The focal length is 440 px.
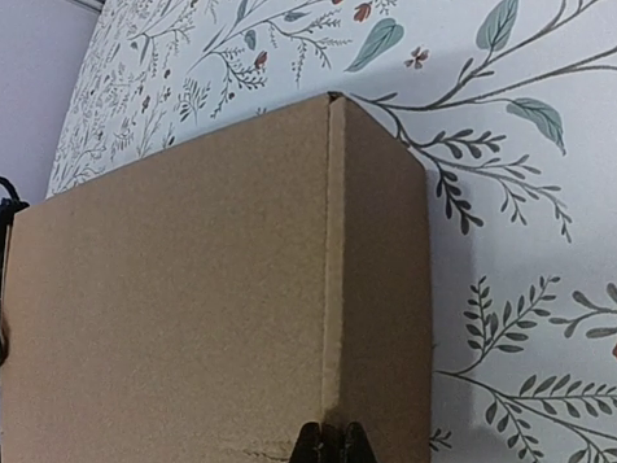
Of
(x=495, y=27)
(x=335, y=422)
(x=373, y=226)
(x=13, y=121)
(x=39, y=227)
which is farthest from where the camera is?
(x=13, y=121)

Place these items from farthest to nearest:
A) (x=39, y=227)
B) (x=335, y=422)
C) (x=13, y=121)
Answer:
1. (x=13, y=121)
2. (x=39, y=227)
3. (x=335, y=422)

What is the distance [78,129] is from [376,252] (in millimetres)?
587

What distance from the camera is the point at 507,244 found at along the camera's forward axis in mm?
132

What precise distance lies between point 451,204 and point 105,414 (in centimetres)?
15.1

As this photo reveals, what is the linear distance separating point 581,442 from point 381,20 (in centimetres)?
18.9

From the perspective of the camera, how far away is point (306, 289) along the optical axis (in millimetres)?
107

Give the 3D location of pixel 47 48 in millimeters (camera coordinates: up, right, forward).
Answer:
(330, -487, 672)

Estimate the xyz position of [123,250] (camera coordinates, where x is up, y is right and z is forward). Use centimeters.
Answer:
(-0.8, -7.0, 15.8)

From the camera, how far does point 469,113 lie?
0.149 meters

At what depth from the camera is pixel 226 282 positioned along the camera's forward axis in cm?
12.3

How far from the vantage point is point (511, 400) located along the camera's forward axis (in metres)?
0.121

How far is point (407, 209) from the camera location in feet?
0.449

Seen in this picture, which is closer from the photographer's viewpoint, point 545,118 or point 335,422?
point 335,422

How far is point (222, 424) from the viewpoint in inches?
4.49

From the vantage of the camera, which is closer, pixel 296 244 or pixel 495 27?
pixel 296 244

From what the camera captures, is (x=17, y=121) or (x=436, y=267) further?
(x=17, y=121)

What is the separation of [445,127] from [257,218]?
0.081 m

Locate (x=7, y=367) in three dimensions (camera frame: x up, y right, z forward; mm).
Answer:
(-85, -186, 221)

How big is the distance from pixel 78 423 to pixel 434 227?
0.543 feet

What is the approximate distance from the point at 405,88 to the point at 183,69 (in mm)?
226

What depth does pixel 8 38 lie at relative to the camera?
24.21 inches

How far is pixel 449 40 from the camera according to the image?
0.160m
